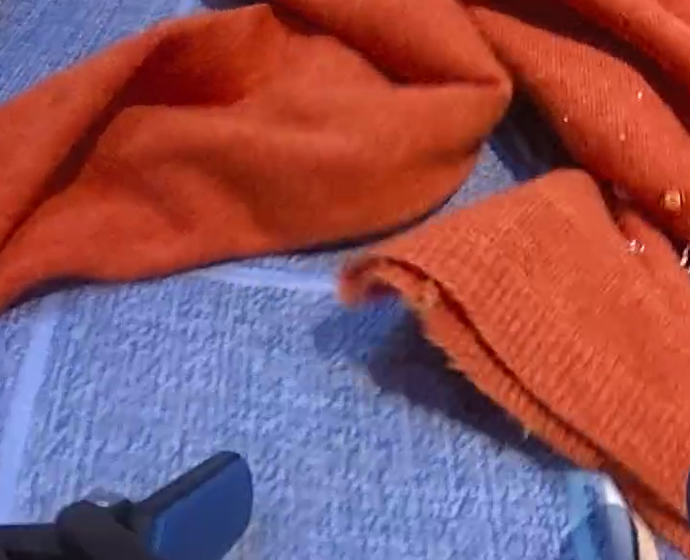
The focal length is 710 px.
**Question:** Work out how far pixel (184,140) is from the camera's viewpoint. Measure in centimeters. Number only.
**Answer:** 20.8

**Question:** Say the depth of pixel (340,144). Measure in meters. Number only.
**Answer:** 0.215

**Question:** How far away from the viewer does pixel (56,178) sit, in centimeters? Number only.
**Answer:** 19.6

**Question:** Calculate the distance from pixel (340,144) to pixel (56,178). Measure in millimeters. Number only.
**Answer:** 86

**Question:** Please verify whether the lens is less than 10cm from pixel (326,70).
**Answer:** No.

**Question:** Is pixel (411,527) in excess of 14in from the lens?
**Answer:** No.

